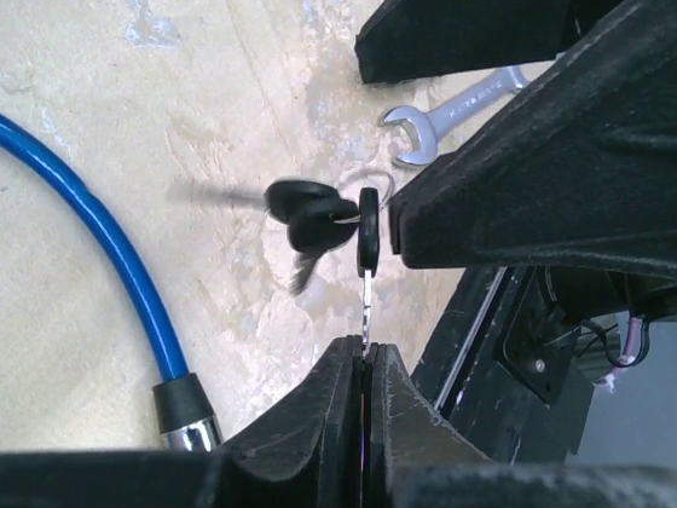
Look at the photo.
[request] Say whether the spot at 260,368 is located less than 470 millimetres from the camera that shot this. Return a boolean.
[reply] true
[request] Tell me how far into the scene the spot at 580,92 sits, measured from the camera. Use millimeters.
[reply] 72
[request] Is the spot at 134,230 further back in the scene than the spot at 491,70? Return a boolean.
[reply] false
